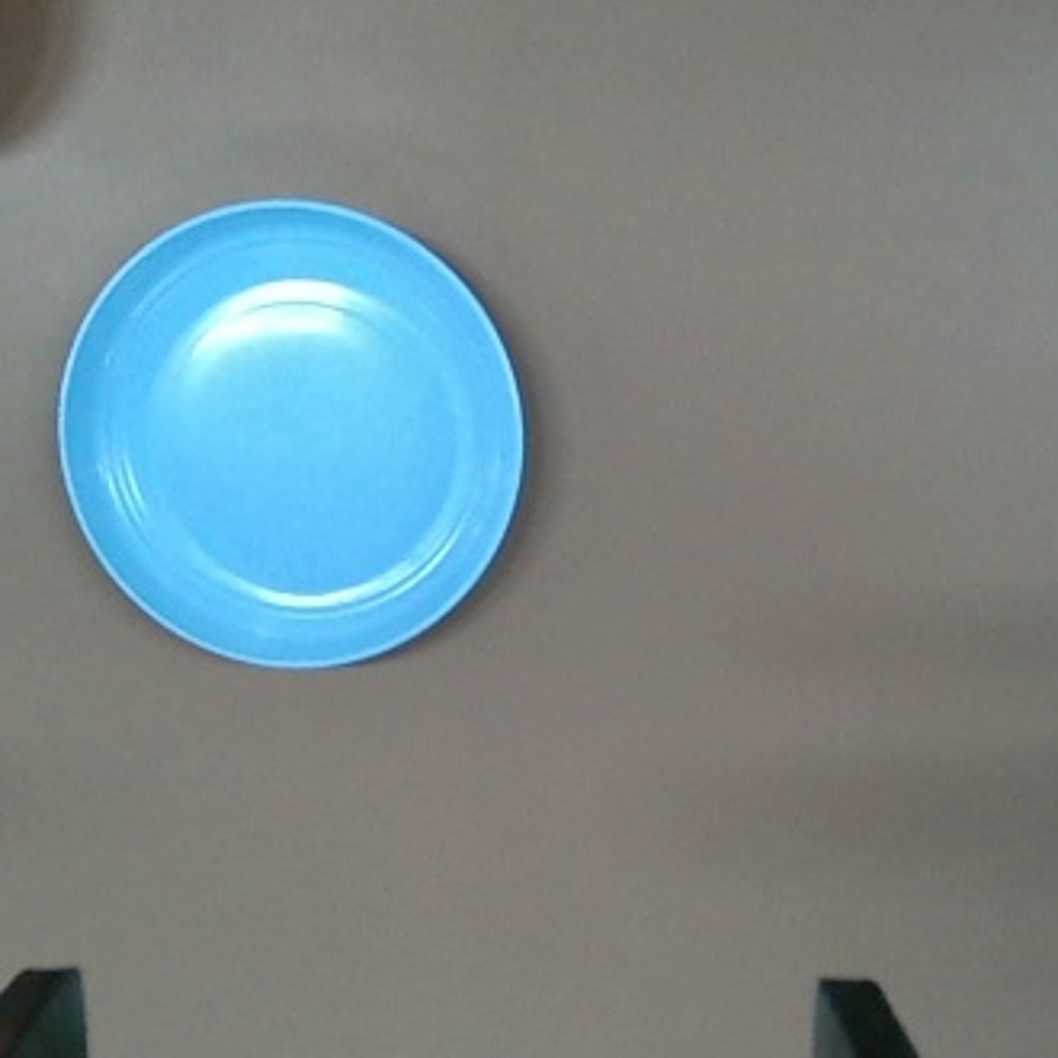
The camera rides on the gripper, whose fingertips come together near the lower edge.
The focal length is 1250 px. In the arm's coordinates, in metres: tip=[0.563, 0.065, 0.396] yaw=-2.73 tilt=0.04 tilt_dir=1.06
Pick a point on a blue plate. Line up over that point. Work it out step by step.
Blue plate: pixel (290, 405)
Going straight down, the gripper lands at: (542, 562)
Gap right in the image: about -0.109 m
Gap up in the image: about 0.072 m
Image right, in the arm's axes = (cos(yaw), sin(yaw)) = (cos(-2.73), sin(-2.73)) = (-0.916, -0.400)
Image up, in the arm's axes = (-sin(yaw), cos(yaw)) = (0.400, -0.916)
Move = gap right * image right + gap up * image up = -0.109 * (-0.916, -0.400) + 0.072 * (0.400, -0.916) = (0.129, -0.022) m
Target = tip + move = (0.563, 0.065) + (0.129, -0.022) = (0.692, 0.043) m
Length of the move = sqrt(0.129^2 + (-0.022)^2) = 0.131 m
Lined up before the move (within 0.02 m)? 0.131 >= 0.02, so no
